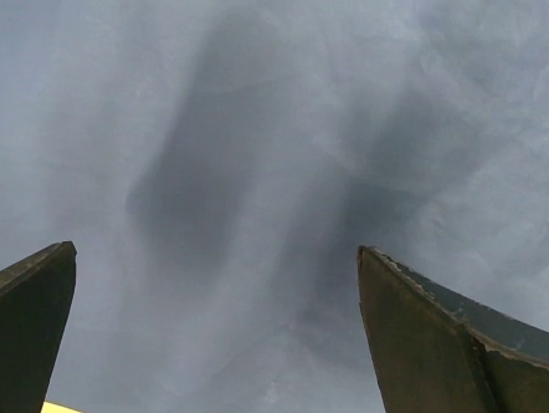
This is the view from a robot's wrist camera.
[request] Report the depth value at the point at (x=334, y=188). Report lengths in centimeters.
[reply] roughly 16.2 cm
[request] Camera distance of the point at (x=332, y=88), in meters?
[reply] roughly 0.152 m
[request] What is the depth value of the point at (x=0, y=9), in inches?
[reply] roughly 6.3 in
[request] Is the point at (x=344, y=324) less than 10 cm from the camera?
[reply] no
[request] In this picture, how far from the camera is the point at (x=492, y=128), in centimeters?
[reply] roughly 14.9 cm
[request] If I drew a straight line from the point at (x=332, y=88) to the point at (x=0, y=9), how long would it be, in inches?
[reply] roughly 4.7 in
